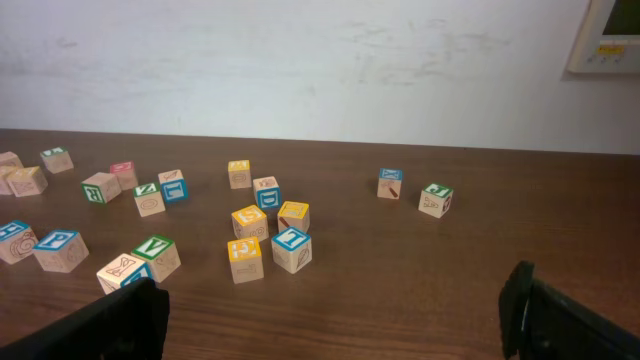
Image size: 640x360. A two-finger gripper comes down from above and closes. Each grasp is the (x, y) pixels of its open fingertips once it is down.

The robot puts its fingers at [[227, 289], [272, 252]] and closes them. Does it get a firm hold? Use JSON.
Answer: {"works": false, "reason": "blocked"}

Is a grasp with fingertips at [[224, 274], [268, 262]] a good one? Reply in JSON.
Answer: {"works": true}

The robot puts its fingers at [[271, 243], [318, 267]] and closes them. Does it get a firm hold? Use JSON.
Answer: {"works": true}

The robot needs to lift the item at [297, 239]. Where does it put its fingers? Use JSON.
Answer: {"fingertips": [[267, 242], [319, 271]]}

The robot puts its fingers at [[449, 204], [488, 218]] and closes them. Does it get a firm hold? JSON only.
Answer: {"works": false, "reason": "finger_hits_object"}

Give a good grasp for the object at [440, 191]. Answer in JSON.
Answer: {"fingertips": [[416, 199], [452, 214]]}

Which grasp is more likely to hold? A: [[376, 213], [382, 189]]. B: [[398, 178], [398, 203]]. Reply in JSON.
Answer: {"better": "B", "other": "finger_hits_object"}

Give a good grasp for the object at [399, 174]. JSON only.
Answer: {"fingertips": [[371, 186], [407, 191]]}

